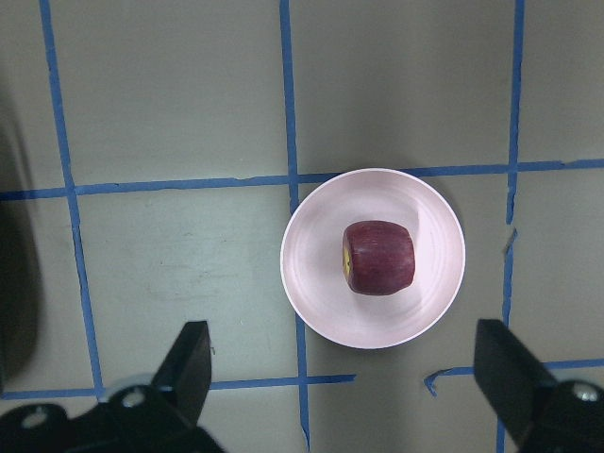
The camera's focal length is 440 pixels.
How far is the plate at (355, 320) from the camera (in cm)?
46.6
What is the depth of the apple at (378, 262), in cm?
43.4
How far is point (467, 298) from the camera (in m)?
0.51
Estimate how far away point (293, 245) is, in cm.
47.4
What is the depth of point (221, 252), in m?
0.49
